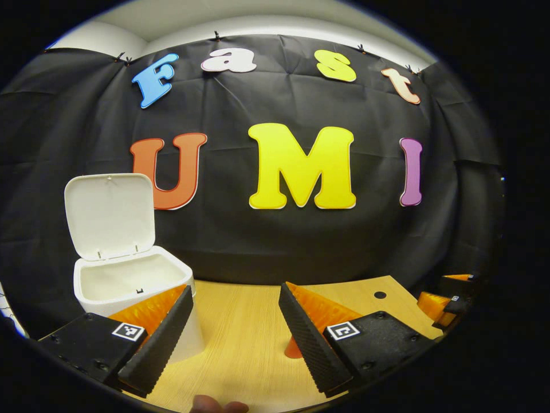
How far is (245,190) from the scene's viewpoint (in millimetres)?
553

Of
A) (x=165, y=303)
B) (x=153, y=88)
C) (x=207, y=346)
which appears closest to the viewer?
(x=165, y=303)

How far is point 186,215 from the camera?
547 mm

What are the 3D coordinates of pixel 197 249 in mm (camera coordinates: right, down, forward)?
(-257, 168, 564)

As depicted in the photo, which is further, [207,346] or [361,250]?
[361,250]

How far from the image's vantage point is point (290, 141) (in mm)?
541

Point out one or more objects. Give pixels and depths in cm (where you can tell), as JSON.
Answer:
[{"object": "wooden desktop", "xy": [242, 321], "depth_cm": 43.4}, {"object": "white garbage bin", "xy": [133, 287]}]

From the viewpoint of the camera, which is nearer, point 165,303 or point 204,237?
point 165,303

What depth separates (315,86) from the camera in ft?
1.733

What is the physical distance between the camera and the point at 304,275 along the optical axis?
62.3 centimetres

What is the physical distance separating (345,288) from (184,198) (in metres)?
0.702

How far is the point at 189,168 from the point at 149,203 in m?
0.249

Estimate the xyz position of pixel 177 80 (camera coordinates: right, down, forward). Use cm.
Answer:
(-35.2, -59.3, 49.2)

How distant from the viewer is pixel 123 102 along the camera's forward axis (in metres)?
0.456

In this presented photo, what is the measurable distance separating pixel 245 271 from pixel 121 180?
0.508 metres

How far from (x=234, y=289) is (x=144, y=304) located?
58.0cm

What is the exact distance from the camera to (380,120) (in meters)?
0.542

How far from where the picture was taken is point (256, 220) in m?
0.568
